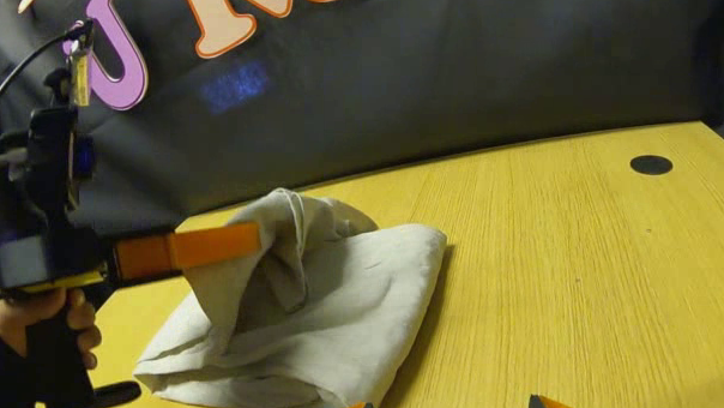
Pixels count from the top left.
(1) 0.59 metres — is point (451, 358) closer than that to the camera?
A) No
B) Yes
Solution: B) Yes
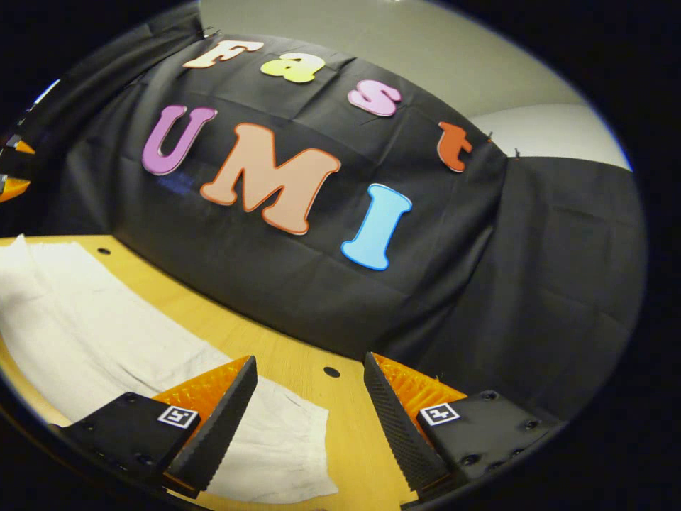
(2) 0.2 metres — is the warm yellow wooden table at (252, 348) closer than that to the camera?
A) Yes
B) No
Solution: B) No
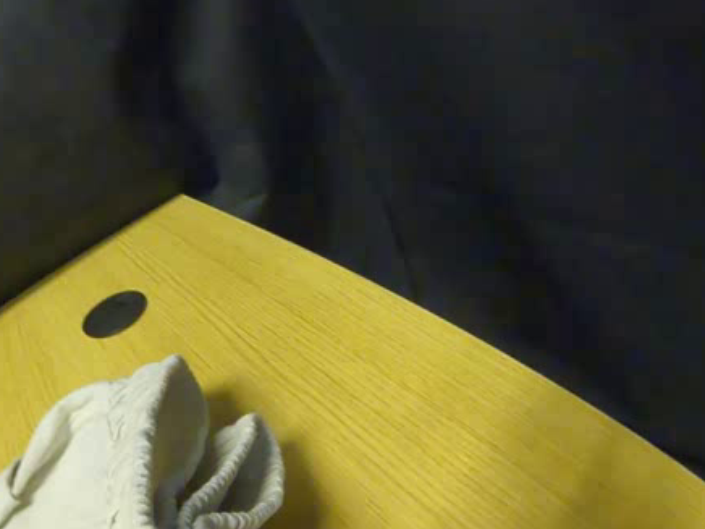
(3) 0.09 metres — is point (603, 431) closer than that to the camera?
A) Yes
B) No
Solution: B) No
